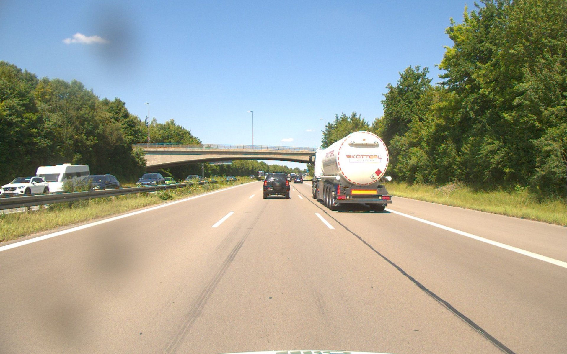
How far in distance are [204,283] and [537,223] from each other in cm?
1386

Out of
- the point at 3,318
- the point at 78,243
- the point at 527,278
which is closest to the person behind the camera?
the point at 3,318

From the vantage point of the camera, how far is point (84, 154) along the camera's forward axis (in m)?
72.0

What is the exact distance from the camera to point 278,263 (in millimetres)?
8263

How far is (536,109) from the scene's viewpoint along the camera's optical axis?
25.6 metres

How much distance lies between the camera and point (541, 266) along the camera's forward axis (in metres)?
8.27

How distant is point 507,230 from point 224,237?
8.24 m

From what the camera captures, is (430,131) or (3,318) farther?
(430,131)

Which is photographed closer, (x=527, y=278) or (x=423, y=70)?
(x=527, y=278)

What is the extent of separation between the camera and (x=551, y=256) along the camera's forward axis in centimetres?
945

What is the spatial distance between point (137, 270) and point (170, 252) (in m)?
1.94

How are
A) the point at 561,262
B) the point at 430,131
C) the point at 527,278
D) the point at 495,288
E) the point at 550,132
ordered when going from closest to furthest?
the point at 495,288 < the point at 527,278 < the point at 561,262 < the point at 550,132 < the point at 430,131

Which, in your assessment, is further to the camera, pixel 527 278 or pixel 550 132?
pixel 550 132

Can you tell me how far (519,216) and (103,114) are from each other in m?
73.1

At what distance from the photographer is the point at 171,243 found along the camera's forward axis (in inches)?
417

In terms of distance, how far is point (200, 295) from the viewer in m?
6.06

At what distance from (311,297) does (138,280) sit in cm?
263

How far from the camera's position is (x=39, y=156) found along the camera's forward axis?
58258 mm

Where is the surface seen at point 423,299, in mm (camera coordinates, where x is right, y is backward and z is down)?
(1716, -6068, 1528)

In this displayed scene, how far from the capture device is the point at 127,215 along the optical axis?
56.7ft

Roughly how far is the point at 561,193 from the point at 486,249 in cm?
1651

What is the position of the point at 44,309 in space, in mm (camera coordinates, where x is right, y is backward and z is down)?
(-2745, -5380, 1453)

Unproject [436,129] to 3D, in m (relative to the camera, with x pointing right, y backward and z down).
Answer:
(13.04, -41.89, -3.79)
